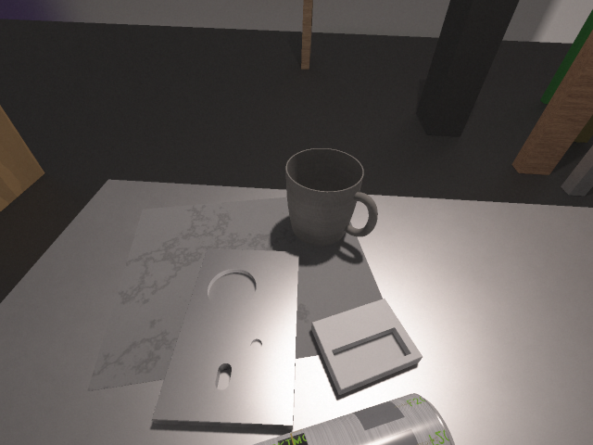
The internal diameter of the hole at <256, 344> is 10 millimeters.
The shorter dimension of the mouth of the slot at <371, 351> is 26 millimeters.
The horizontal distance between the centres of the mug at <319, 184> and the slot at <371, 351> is 176 millimeters.
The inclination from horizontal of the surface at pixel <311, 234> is 82 degrees.
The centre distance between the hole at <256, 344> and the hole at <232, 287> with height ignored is 67 millimeters.
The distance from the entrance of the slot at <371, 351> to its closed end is 9 millimeters.
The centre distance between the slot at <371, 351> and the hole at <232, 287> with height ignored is 149 millimeters.
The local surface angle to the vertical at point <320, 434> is 48 degrees.
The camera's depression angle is 44 degrees.
